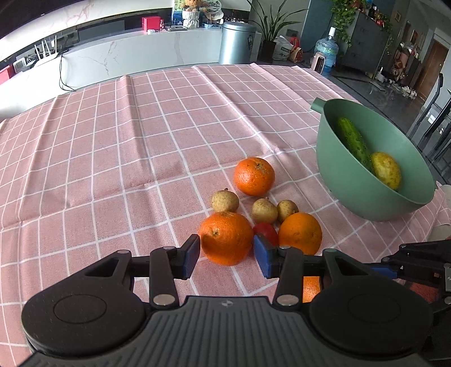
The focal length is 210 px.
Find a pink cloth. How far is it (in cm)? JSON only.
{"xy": [107, 167], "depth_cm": 23.1}
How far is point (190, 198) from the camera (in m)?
0.22
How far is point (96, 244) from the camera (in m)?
0.17
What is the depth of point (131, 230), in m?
0.19
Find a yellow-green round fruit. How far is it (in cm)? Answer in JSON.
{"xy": [387, 171], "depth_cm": 22.3}
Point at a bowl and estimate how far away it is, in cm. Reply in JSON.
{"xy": [356, 187], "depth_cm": 18.9}
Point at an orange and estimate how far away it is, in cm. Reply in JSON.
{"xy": [226, 233], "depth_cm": 15.7}
